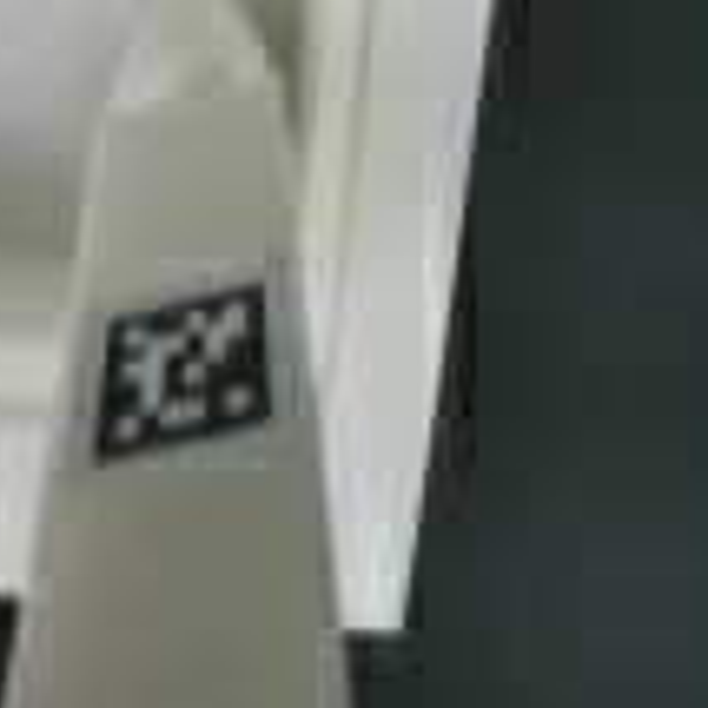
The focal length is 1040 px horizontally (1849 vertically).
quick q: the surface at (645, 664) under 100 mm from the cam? nope
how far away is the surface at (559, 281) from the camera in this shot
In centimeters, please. roughly 23.6 cm
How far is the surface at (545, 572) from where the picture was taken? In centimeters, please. roughly 25.5 cm
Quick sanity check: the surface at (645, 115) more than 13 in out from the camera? nope
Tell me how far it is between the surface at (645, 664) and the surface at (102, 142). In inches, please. roughly 6.5 in
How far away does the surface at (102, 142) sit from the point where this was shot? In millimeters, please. roughly 162 mm
